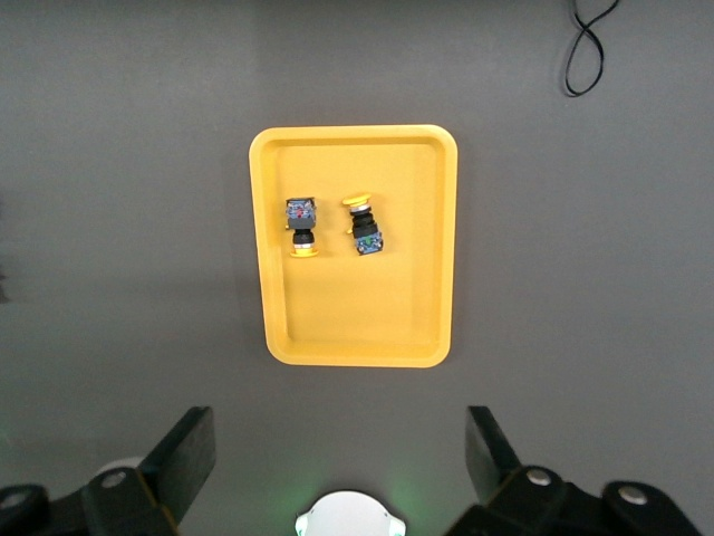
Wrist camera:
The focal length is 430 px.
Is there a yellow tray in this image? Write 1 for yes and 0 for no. 1
